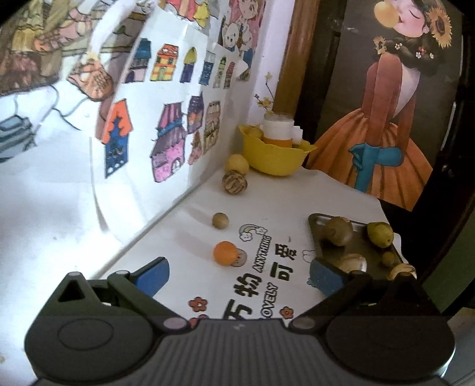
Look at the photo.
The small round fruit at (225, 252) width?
3.2 centimetres.
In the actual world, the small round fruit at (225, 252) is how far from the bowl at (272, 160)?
31.8 centimetres.
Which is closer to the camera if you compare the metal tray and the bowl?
The metal tray.
